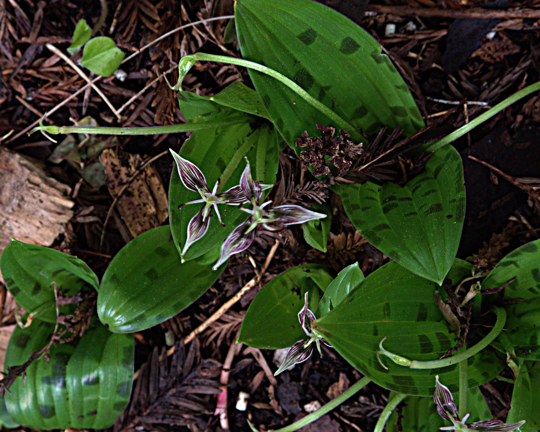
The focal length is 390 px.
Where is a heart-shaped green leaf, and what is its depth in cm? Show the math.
Location: (402, 329)
Edges: (342, 302), (486, 381)
Span in pixels = sqrt((486 - 342)**2 + (381 - 302)**2) = 164 px
Real span ~ 4.7 cm
Distance = focal length * real span / span in pixels = 390 * 4.7 / 164 = 11.2 cm
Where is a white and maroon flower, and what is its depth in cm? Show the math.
Location: (261, 217)
Edges: (213, 267), (299, 206)
Span in pixels = sqrt((299 - 213)**2 + (267 - 206)**2) = 105 px
Real span ~ 3.2 cm
Distance = focal length * real span / span in pixels = 390 * 3.2 / 105 = 11.9 cm
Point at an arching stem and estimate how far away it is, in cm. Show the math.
Location: (273, 73)
Edges: (185, 55), (365, 141)
Span in pixels = sqrt((365 - 185)**2 + (141 - 55)**2) = 199 px
Real span ~ 5.8 cm
Distance = focal length * real span / span in pixels = 390 * 5.8 / 199 = 11.4 cm
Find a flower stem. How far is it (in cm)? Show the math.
Location: (133, 129)
Edges: (28, 134), (245, 119)
Span in pixels = sqrt((245 - 28)**2 + (134 - 119)**2) = 218 px
Real span ~ 6.6 cm
Distance = focal length * real span / span in pixels = 390 * 6.6 / 218 = 11.8 cm
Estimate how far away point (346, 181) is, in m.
0.122
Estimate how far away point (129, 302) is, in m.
0.130
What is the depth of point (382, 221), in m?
0.114
